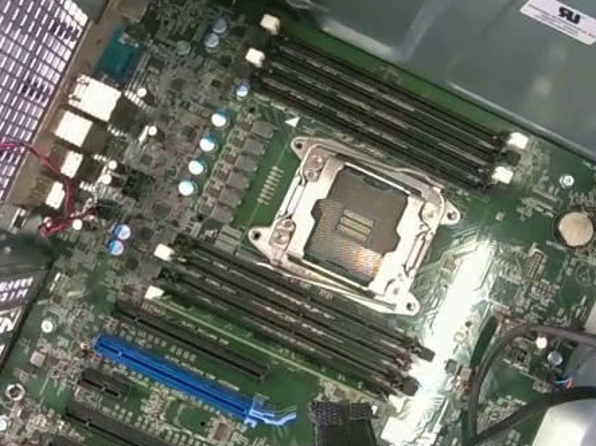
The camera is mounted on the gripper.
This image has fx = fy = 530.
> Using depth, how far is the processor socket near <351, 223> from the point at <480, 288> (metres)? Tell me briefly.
Approximately 0.082 m.
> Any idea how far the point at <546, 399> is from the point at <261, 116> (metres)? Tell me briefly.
Around 0.222 m, point to point.
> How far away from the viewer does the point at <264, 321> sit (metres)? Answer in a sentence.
It's 0.294 m away.
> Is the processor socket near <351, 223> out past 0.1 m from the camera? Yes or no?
Yes
